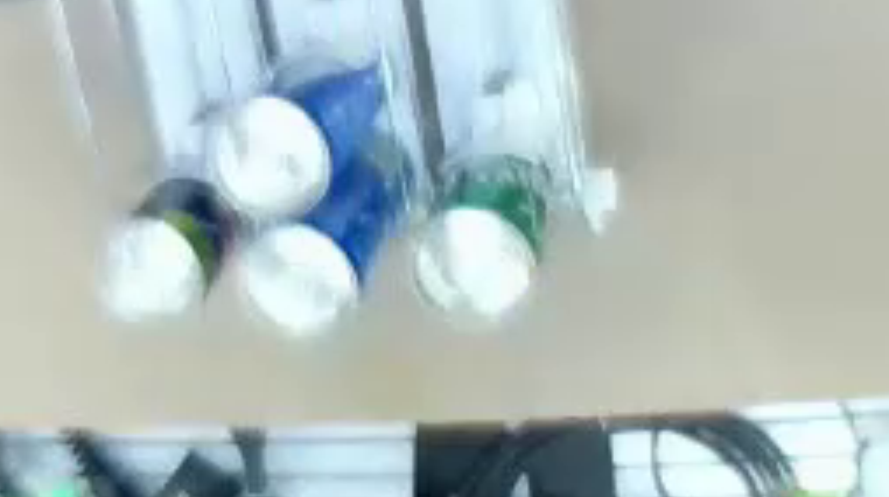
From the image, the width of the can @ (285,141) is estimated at 4.0 centimeters.
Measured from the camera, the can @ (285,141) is 49.4 centimeters away.
